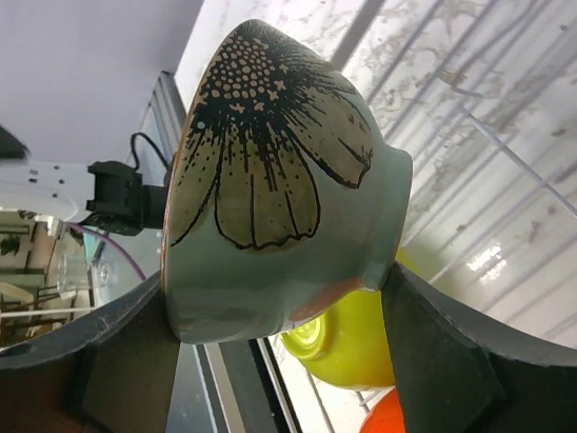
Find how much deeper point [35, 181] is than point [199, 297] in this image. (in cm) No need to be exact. 35 centimeters
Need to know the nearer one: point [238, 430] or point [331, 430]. Point [238, 430]
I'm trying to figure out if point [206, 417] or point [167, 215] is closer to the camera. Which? Point [167, 215]
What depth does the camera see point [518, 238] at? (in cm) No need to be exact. 24 centimeters
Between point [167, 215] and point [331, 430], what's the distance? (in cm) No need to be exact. 31 centimeters
